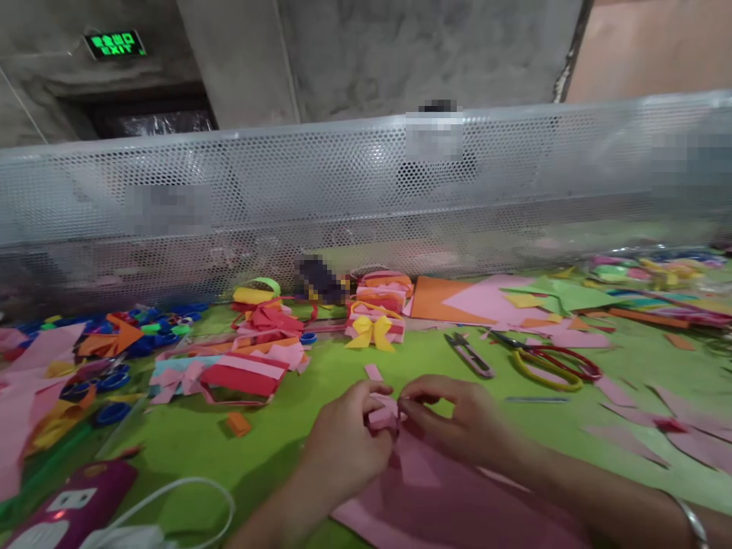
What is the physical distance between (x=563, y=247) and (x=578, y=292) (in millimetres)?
300

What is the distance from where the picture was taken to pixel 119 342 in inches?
15.91

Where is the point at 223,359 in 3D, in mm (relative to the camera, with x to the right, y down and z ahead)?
(-223, 178, 354)

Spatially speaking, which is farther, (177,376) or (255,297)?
(255,297)

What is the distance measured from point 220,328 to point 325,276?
0.297m

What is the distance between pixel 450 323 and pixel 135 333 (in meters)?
0.626

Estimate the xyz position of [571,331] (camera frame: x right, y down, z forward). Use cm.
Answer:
(35.6, 13.3, 46.2)

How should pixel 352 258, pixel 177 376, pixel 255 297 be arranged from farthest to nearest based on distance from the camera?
pixel 352 258
pixel 255 297
pixel 177 376

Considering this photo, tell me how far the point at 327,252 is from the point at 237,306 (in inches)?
12.81

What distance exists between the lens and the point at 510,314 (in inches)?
20.91

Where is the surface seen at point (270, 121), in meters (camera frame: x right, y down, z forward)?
(-0.596, -1.273, 1.450)

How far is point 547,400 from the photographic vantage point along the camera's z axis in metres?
0.328

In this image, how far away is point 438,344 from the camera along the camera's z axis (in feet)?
1.436

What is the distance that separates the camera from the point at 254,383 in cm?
32.5

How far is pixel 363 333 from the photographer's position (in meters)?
0.444

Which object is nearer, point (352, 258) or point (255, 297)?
point (255, 297)

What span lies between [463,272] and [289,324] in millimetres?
568

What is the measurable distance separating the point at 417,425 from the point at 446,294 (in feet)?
1.445

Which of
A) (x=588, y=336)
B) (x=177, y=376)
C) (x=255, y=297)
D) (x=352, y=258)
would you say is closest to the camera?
(x=177, y=376)

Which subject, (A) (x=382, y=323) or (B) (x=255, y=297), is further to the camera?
(B) (x=255, y=297)

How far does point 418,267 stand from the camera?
0.791 meters

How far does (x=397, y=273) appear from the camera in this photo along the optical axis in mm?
645

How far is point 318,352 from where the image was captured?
0.423 metres
